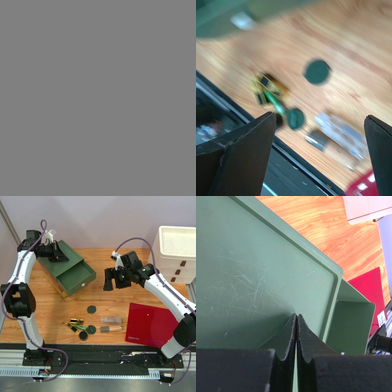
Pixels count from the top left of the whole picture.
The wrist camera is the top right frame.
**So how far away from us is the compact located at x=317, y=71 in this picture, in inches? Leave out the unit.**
14.4

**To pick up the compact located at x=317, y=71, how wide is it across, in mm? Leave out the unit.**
49

